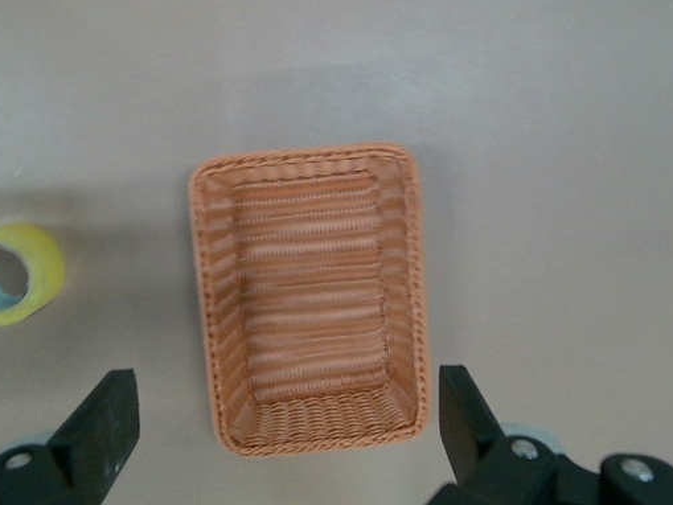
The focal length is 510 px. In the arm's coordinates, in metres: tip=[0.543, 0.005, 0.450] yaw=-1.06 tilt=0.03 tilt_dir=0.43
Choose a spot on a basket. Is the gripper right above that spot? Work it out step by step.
Basket: at (307, 234)
Spot straight below the gripper: (309, 210)
Offset right in the picture ~ -0.004 m
Offset up in the picture ~ -0.029 m
Picture right, in the arm's axes = (cos(yaw), sin(yaw)) = (cos(-1.06), sin(-1.06)) = (0.489, -0.872)
Picture up, in the arm's axes = (-sin(yaw), cos(yaw)) = (0.872, 0.489)
Move = offset right * picture right + offset up * picture up = -0.004 * (0.489, -0.872) + (-0.029) * (0.872, 0.489) = (-0.027, -0.011) m
Goal = tip + move = (0.543, 0.005) + (-0.027, -0.011) = (0.516, -0.006) m
Length of the move = sqrt((-0.027)**2 + (-0.011)**2) = 0.029 m
Lined up (within 0.02 m)? 0.029 >= 0.02, so no
